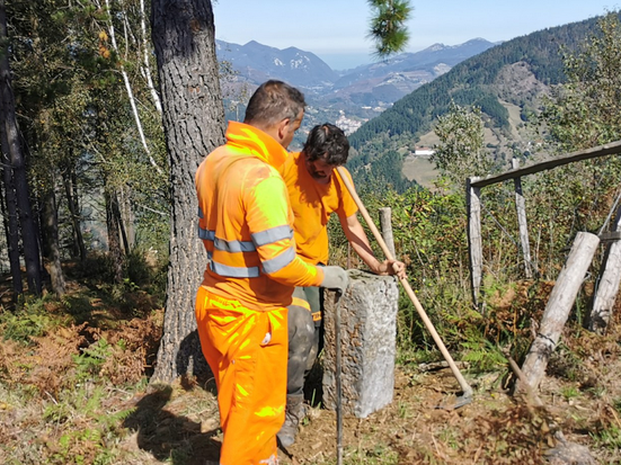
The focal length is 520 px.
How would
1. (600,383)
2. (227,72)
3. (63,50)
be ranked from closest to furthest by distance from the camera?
(600,383)
(63,50)
(227,72)

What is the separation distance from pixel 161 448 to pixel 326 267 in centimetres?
189

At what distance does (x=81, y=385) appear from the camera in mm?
4809

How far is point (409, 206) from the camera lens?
683 centimetres

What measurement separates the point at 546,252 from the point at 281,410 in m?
3.47

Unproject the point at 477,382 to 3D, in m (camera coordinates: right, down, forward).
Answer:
(1.29, 1.16, 3.98)

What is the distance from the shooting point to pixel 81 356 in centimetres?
528

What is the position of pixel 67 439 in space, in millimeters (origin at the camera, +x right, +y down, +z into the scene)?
(-1707, 1457, 3732)

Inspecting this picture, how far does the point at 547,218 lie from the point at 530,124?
916 cm

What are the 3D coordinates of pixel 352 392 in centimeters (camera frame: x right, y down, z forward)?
(31, 119, 388)

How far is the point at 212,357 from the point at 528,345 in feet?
8.27

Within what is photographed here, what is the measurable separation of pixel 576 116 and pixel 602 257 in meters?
7.75

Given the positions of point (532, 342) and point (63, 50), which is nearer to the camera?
point (532, 342)

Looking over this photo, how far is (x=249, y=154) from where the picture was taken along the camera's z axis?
2.75 meters

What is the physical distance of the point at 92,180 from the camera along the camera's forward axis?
783 inches

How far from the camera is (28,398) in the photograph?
473 centimetres

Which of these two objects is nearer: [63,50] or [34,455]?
[34,455]

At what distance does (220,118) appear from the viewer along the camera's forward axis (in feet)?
15.9

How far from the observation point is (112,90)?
14917 millimetres

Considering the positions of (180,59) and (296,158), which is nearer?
(296,158)

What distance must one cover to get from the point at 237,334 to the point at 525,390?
86.0 inches

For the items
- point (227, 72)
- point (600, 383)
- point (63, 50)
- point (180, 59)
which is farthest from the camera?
point (227, 72)

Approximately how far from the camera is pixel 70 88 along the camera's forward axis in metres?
13.7
